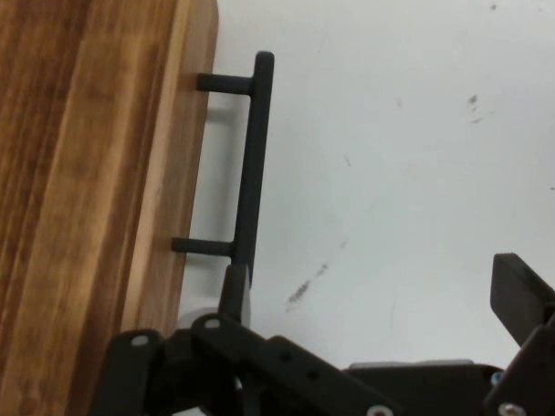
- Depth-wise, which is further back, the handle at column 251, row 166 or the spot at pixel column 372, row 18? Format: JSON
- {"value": "spot at pixel column 372, row 18"}
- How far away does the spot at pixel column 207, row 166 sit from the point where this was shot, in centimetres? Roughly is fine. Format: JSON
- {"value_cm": 45}
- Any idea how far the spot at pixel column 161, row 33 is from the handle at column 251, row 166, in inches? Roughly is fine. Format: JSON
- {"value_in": 4}
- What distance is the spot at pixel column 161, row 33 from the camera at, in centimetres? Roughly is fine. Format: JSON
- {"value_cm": 35}
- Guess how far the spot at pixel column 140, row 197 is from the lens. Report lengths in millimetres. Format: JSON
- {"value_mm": 310}
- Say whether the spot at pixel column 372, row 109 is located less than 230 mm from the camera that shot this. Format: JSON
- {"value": false}
